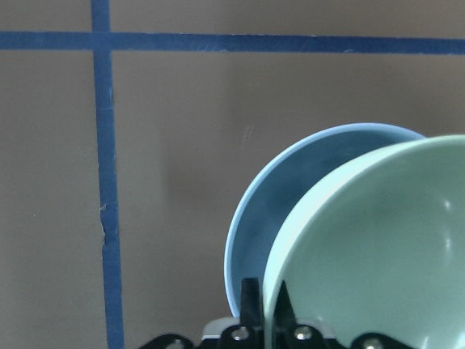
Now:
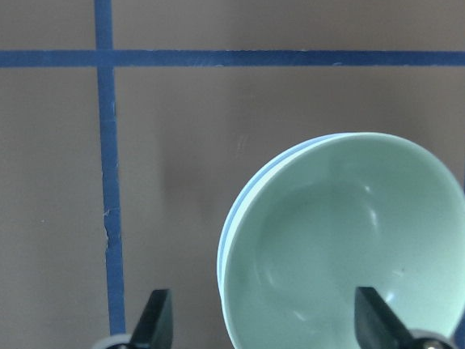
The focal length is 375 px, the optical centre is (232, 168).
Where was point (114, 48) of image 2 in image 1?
[111, 30]
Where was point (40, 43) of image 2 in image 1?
[32, 24]
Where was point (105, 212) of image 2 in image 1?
[102, 206]
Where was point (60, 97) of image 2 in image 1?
[53, 83]
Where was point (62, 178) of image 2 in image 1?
[55, 170]
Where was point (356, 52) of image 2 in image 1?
[368, 38]
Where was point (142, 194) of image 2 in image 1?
[141, 188]
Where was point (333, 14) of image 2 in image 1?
out of view
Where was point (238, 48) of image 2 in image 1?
[245, 33]
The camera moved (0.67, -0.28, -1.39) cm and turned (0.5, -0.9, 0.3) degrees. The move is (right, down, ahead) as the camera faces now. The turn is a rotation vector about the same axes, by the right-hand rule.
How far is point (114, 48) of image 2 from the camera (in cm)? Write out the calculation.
Match in image 1: (111, 30)
Lens distortion: small
Without the rotation = (111, 30) rotated by (-0.5, 0.9, -0.3) degrees = (117, 35)
Shift in y = 35 - 48 = -13 px
Pixels from centre = 35 - 168 = -133 px
Depth = (focal length * move down - pixels from centre * move ahead) / shift = (375 * (-0.28) - (-133) * (-1.39)) / (-13) = (-105 - 184.87) / (-13) = -289.87 / (-13) = 22.3 cm
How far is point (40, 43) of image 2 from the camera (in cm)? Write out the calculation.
Match in image 1: (32, 24)
Lens distortion: small
Without the rotation = (32, 24) rotated by (-0.5, 0.9, -0.3) degrees = (39, 30)
Shift in y = 30 - 43 = -13 px
Pixels from centre = 30 - 168 = -138 px
Depth = (focal length * move down - pixels from centre * move ahead) / shift = (375 * (-0.28) - (-138) * (-1.39)) / (-13) = (-105 - 191.82) / (-13) = -296.82 / (-13) = 22.8 cm
